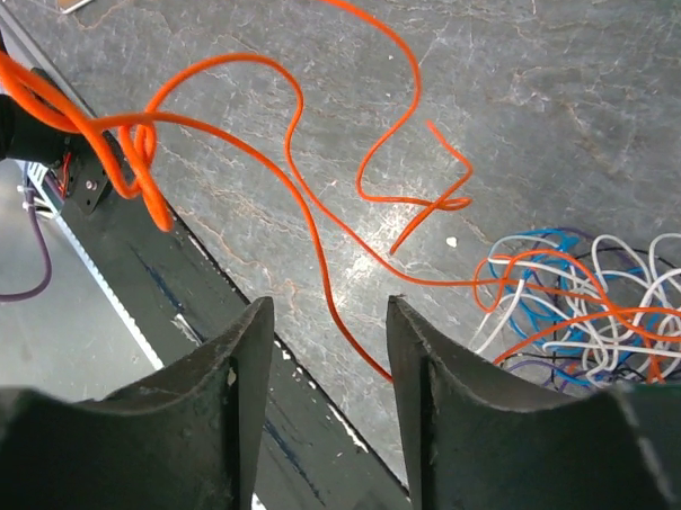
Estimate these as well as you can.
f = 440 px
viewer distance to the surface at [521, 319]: 27.2 centimetres
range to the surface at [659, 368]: 23.6 centimetres
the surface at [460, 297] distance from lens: 28.9 centimetres
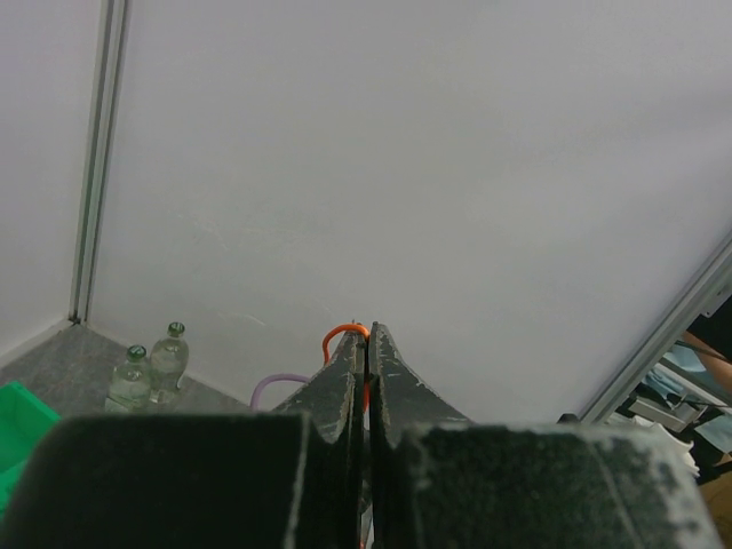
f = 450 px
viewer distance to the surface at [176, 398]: 86.5 centimetres
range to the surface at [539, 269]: 75.3 centimetres
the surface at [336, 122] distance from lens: 72.0 centimetres
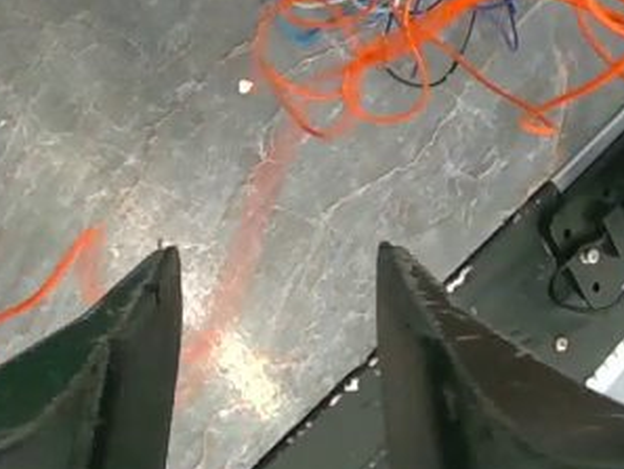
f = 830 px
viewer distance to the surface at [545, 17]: 48.1 centimetres
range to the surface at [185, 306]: 38.1 centimetres
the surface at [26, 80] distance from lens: 33.9 centimetres
